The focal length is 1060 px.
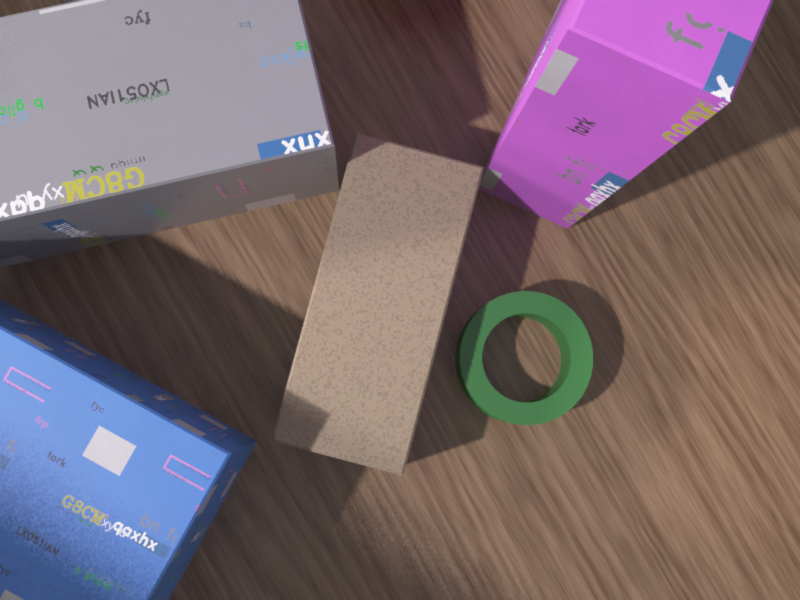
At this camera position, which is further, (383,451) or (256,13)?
(383,451)

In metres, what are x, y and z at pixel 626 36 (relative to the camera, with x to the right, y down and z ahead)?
(0.048, -0.056, 0.226)

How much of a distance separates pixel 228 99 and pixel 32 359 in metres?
0.098

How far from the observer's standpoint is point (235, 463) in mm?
350

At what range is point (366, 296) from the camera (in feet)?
1.173

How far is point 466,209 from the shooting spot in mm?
361

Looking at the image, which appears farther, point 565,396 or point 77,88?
point 565,396

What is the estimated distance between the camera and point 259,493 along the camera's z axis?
0.391 meters

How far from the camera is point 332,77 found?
0.406 metres

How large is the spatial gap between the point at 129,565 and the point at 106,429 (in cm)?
4.0

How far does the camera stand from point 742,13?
227mm

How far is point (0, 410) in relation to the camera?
31.2 cm

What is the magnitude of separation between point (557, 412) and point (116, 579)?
16.1 cm

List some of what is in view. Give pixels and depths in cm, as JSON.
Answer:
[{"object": "box", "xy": [378, 304], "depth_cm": 35.7}]

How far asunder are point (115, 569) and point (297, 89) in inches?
6.04

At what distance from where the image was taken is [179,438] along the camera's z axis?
313mm

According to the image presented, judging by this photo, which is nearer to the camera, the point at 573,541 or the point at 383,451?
the point at 383,451

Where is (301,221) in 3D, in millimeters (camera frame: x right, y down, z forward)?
(-37, -30, 401)
